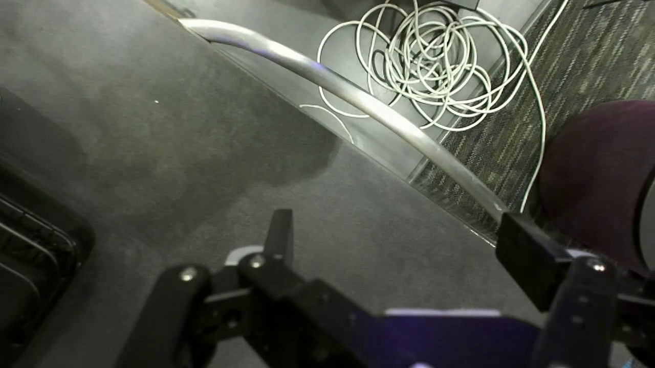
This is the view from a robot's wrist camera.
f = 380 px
viewer distance to the dishwasher handle at column 333, row 79 = 45.4 cm.
spatial distance the spot at pixel column 559, row 237 to the dishwasher handle at column 333, row 79 = 124.1 cm.
nearer to lens (the spot at pixel column 232, row 333 / the spot at pixel column 406, row 76) = The spot at pixel column 232, row 333.
real distance the spot at pixel column 400, row 32 to the spot at pixel column 232, row 333 = 118.6 cm.
more distant of the spot at pixel column 400, row 32 / the spot at pixel column 559, row 237 = The spot at pixel column 559, row 237.
